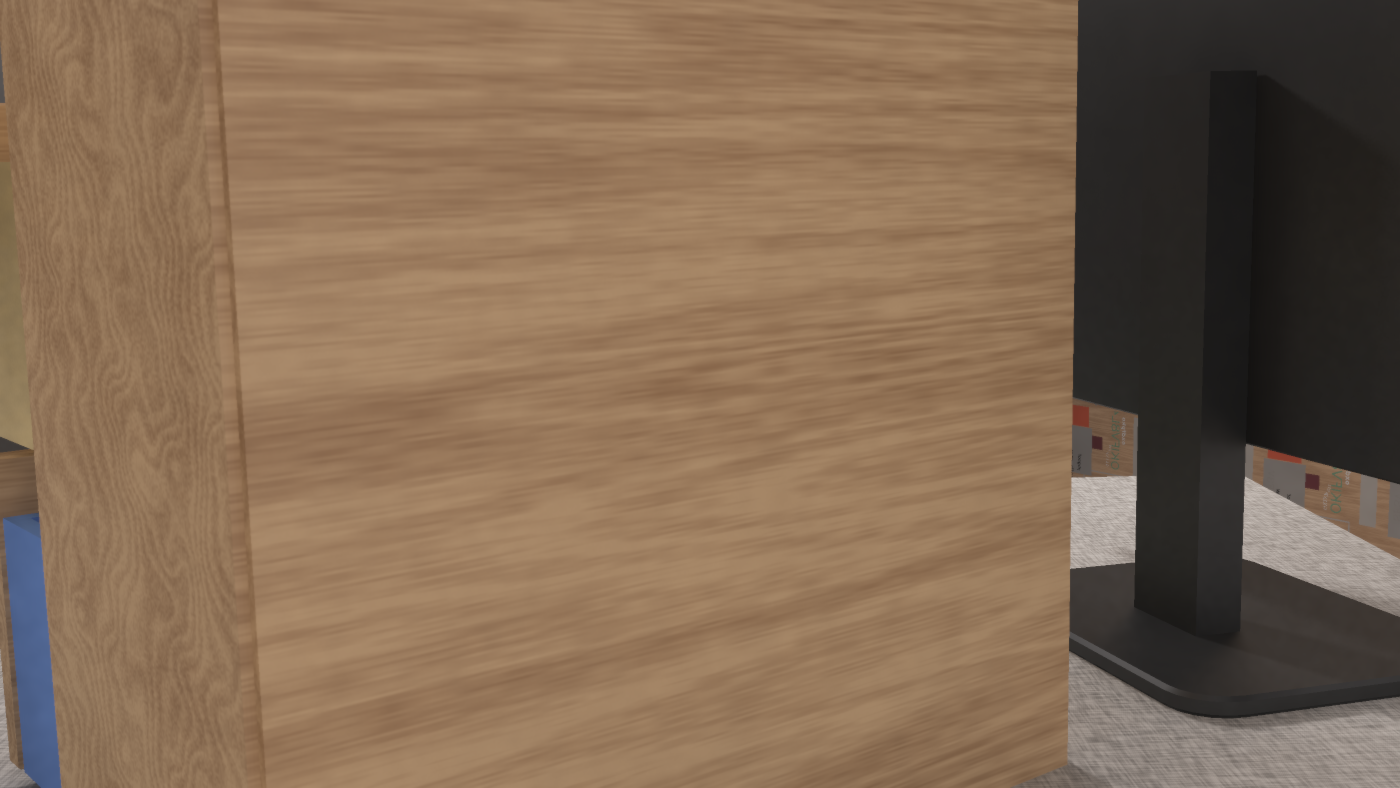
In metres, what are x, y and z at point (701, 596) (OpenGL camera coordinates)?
(0.000, -0.064, -0.496)

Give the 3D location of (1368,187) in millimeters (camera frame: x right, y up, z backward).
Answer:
(284, 88, -664)

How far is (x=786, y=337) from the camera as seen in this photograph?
0.51m

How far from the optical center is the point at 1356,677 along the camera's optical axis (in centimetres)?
69.6

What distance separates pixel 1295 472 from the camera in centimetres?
379.1

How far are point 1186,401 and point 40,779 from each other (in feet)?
1.75

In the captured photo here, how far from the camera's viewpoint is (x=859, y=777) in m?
0.55

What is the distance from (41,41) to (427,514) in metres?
0.19

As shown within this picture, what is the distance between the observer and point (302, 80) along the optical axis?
395 millimetres

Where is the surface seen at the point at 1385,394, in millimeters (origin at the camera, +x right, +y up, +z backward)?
(290, 0, -661)

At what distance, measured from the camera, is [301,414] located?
1.325 feet

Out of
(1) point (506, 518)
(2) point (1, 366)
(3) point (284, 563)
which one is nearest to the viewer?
(3) point (284, 563)

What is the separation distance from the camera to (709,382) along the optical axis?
1.607 ft

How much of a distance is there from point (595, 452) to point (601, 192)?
0.251ft

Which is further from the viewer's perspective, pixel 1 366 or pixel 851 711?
pixel 1 366

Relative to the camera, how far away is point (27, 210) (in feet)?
1.65

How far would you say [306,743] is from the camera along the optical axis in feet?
1.36

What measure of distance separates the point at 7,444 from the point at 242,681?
109.88 inches

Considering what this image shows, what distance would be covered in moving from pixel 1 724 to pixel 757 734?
38.0 cm

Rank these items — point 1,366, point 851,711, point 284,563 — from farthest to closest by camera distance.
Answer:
point 1,366 → point 851,711 → point 284,563

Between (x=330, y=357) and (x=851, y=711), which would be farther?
(x=851, y=711)

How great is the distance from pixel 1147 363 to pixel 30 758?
542 mm
